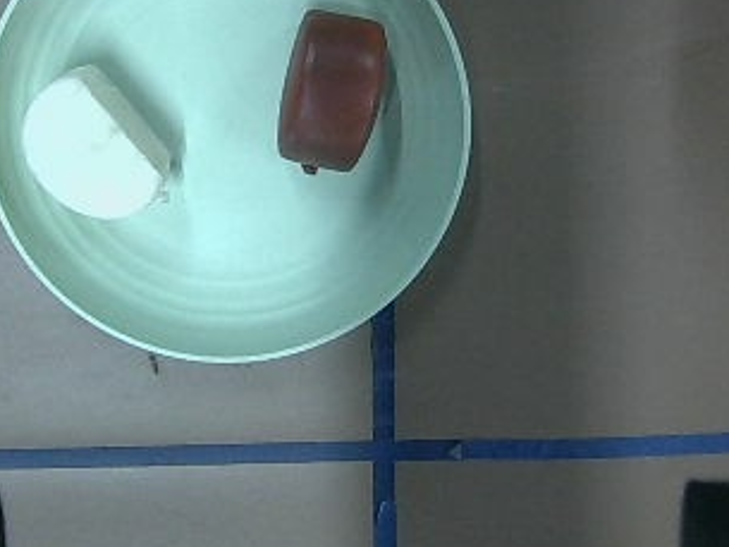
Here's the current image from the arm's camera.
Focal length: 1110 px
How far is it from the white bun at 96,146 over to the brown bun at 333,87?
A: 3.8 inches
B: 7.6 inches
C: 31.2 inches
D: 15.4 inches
A
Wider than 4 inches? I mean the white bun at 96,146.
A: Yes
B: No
B
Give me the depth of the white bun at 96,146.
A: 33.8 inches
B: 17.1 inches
B
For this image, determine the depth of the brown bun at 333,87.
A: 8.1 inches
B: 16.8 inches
B
